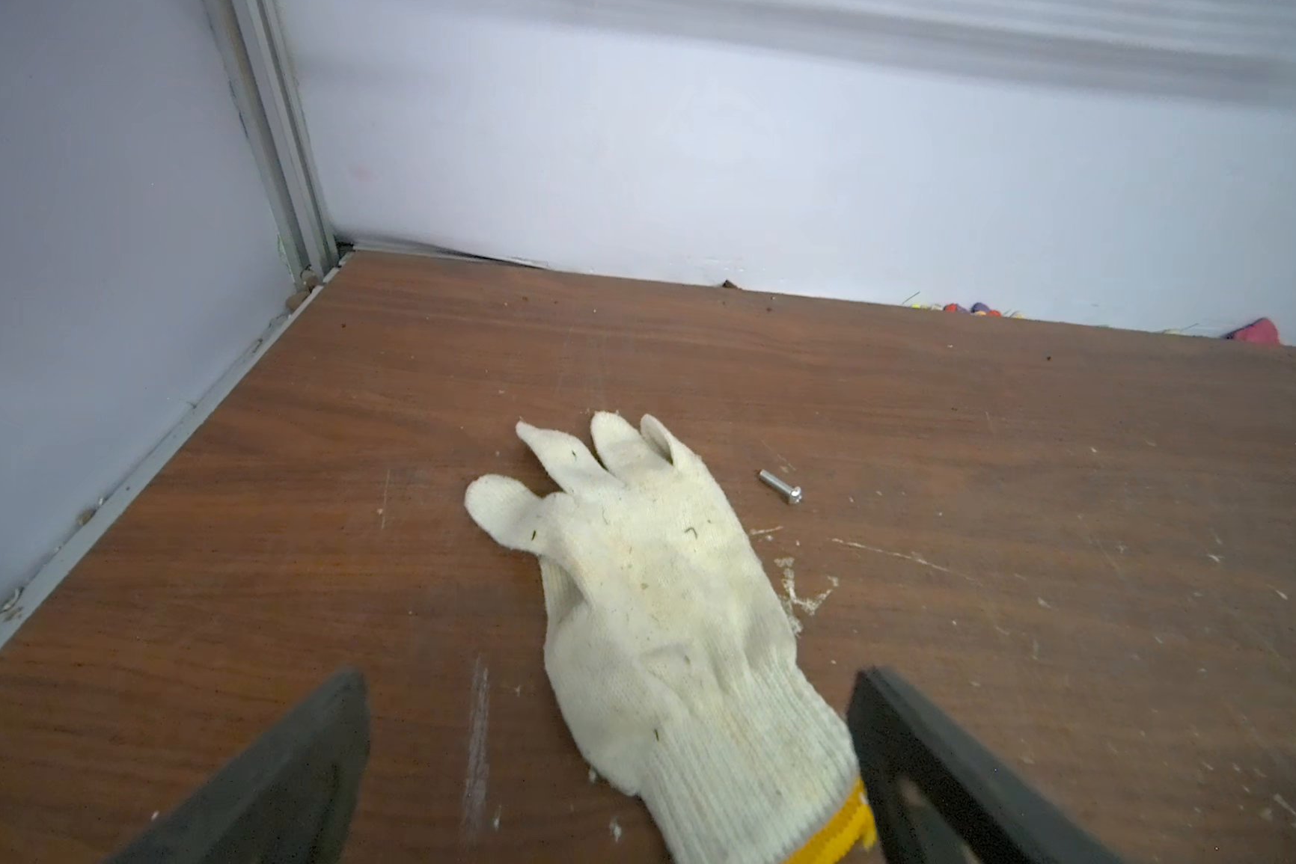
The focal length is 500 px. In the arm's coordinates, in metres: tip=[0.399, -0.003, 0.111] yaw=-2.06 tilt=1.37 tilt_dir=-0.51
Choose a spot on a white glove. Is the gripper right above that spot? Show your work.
White glove: at (695, 712)
Going straight down, the gripper lands at: (579, 849)
Offset right in the image ≈ 0.041 m
Offset up in the image ≈ 0.035 m
Image right, in the arm's axes = (cos(yaw), sin(yaw)) = (cos(-2.06), sin(-2.06)) = (-0.470, -0.883)
Image up, in the arm's axes = (-sin(yaw), cos(yaw)) = (0.883, -0.470)
Move = offset right * image right + offset up * image up = 0.041 * (-0.470, -0.883) + 0.035 * (0.883, -0.470) = (0.012, -0.053) m
Target = tip + move = (0.399, -0.003) + (0.012, -0.053) = (0.411, -0.056) m
Length of the move = sqrt(0.012^2 + (-0.053)^2) = 0.054 m
Lined up (within 0.02 m)? 0.054 >= 0.02, so no
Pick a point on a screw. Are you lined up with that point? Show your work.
Screw: at (770, 479)
Going straight down, the gripper lands at: (579, 849)
Offset right in the image ≈ 0.100 m
Offset up in the image ≈ 0.148 m
Image right, in the arm's axes = (cos(yaw), sin(yaw)) = (cos(-2.06), sin(-2.06)) = (-0.470, -0.883)
Image up, in the arm's axes = (-sin(yaw), cos(yaw)) = (0.883, -0.470)
Move = offset right * image right + offset up * image up = 0.100 * (-0.470, -0.883) + 0.148 * (0.883, -0.470) = (0.084, -0.158) m
Target = tip + move = (0.399, -0.003) + (0.084, -0.158) = (0.483, -0.161) m
Length of the move = sqrt(0.084^2 + (-0.158)^2) = 0.179 m
Lined up (within 0.02 m)? 0.179 >= 0.02, so no
